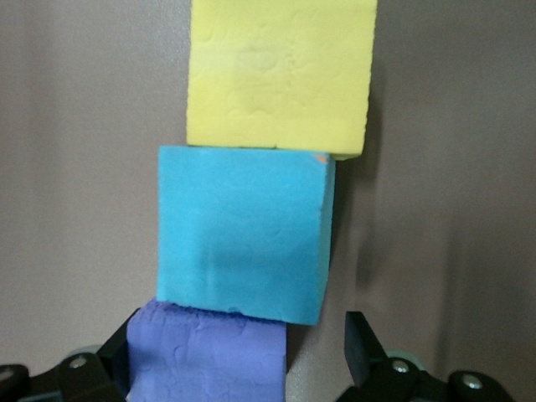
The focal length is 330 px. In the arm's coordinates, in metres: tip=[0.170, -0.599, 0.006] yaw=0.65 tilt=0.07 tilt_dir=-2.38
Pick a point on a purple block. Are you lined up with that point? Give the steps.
Purple block: at (193, 355)
Going straight down, the gripper lands at: (250, 327)
Gap right in the picture ≈ -0.014 m
Gap up in the picture ≈ 0.012 m (as if seen from straight overhead; perspective puts the point's pixel below the landing spot)
Picture right, in the arm's axes = (cos(yaw), sin(yaw)) = (cos(0.65), sin(0.65)) = (0.796, 0.605)
Picture up, in the arm's axes = (-sin(yaw), cos(yaw)) = (-0.605, 0.796)
Move = gap right × picture right + gap up × picture up = -0.014 × (0.796, 0.605) + 0.012 × (-0.605, 0.796) = (-0.018, 0.001) m
Goal = tip + move = (0.170, -0.599) + (-0.018, 0.001) = (0.152, -0.598) m
Distance to move = √((-0.018)² + 0.001²) = 0.018 m
Lined up (within 0.02 m)? 0.018 < 0.02, so yes
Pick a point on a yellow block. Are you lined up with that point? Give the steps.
Yellow block: at (280, 67)
Going straight down, the gripper lands at: (250, 327)
Gap right in the picture ≈ 0.020 m
Gap up in the picture ≈ 0.113 m
Picture right, in the arm's axes = (cos(yaw), sin(yaw)) = (cos(0.65), sin(0.65)) = (0.796, 0.605)
Picture up, in the arm's axes = (-sin(yaw), cos(yaw)) = (-0.605, 0.796)
Move = gap right × picture right + gap up × picture up = 0.020 × (0.796, 0.605) + 0.113 × (-0.605, 0.796) = (-0.052, 0.102) m
Goal = tip + move = (0.170, -0.599) + (-0.052, 0.102) = (0.118, -0.497) m
Distance to move = √((-0.052)² + 0.102²) = 0.114 m
Lined up (within 0.02 m)? 0.114 ≥ 0.02, so no
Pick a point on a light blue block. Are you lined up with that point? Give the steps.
Light blue block: at (246, 213)
Going straight down, the gripper lands at: (250, 327)
Gap right in the picture ≈ 0.007 m
Gap up in the picture ≈ 0.064 m
Picture right, in the arm's axes = (cos(yaw), sin(yaw)) = (cos(0.65), sin(0.65)) = (0.796, 0.605)
Picture up, in the arm's axes = (-sin(yaw), cos(yaw)) = (-0.605, 0.796)
Move = gap right × picture right + gap up × picture up = 0.007 × (0.796, 0.605) + 0.064 × (-0.605, 0.796) = (-0.033, 0.055) m
Goal = tip + move = (0.170, -0.599) + (-0.033, 0.055) = (0.137, -0.544) m
Distance to move = √((-0.033)² + 0.055²) = 0.064 m
Lined up (within 0.02 m)? 0.064 ≥ 0.02, so no
